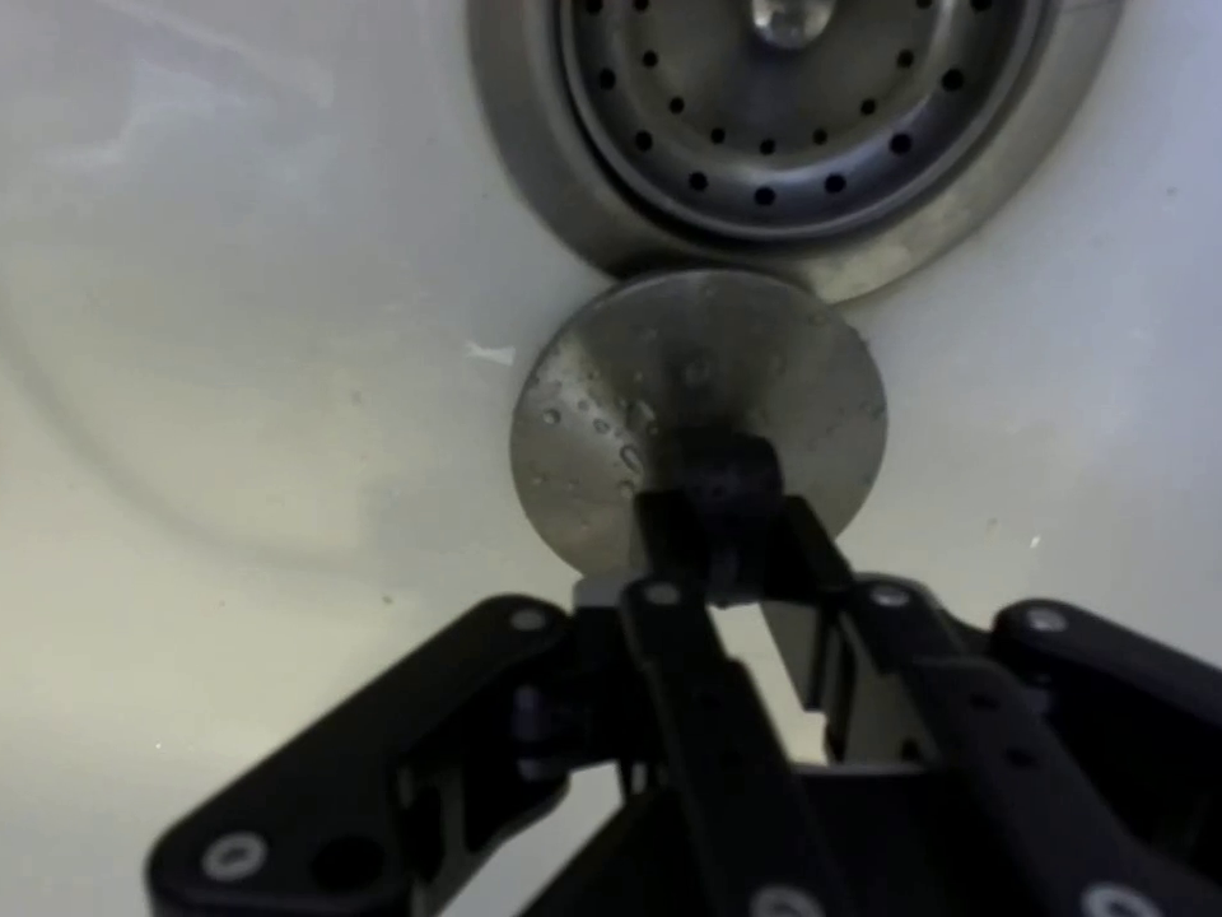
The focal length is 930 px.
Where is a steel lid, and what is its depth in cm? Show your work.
Location: (681, 350)
Endpoints: (510, 450), (881, 379)
Apparent span = √((881 - 510)² + (450 - 379)²) = 378 px
Actual span ≈ 7.5 cm
Distance from the camera = focal length · actual span / apparent span = 930 · 7.5 / 378 = 18.5 cm
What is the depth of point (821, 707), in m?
0.134
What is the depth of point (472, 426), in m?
0.196
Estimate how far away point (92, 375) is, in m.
0.186
